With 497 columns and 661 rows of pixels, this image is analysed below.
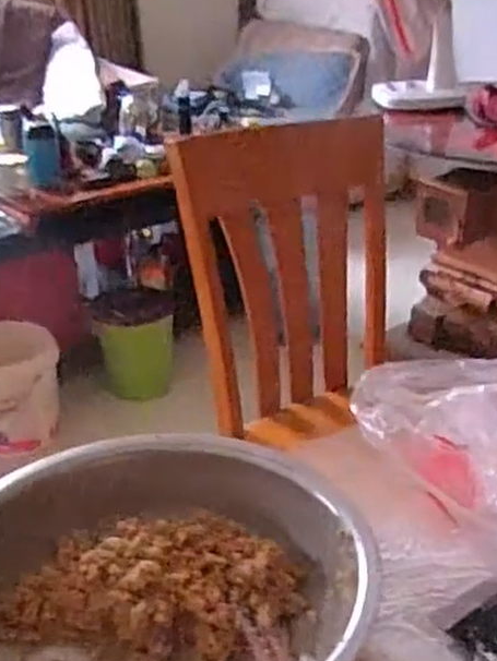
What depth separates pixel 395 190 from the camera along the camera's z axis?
2352mm

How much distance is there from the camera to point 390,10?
211.7 cm

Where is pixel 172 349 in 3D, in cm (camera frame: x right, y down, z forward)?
(-20.6, 5.7, 221.2)

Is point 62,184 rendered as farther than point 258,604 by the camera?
Yes

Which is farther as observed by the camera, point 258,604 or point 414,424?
point 414,424

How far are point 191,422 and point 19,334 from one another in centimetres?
52.8

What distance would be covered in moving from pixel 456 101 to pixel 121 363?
1.146 m

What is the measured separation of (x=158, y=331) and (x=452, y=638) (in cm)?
174.9

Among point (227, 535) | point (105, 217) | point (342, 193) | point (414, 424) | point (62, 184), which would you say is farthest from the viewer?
point (105, 217)

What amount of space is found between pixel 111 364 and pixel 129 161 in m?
0.556

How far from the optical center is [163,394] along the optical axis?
7.295 feet

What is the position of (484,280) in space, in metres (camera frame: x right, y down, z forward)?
(0.676, -0.142, 2.264)

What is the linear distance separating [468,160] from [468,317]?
433mm

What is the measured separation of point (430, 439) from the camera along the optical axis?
67.1 cm

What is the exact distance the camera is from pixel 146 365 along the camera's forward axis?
2.218 m

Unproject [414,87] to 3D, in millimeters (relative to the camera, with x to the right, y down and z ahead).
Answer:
(448, -643, 2206)

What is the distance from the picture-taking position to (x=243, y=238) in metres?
1.321

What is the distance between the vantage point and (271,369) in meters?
1.394

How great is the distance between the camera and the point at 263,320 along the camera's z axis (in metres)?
1.366

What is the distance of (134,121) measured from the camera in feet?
8.095

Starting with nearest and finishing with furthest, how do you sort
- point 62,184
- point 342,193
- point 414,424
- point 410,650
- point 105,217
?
point 410,650
point 414,424
point 342,193
point 62,184
point 105,217

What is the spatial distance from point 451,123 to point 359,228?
93.9cm

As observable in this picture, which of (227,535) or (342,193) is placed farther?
(342,193)
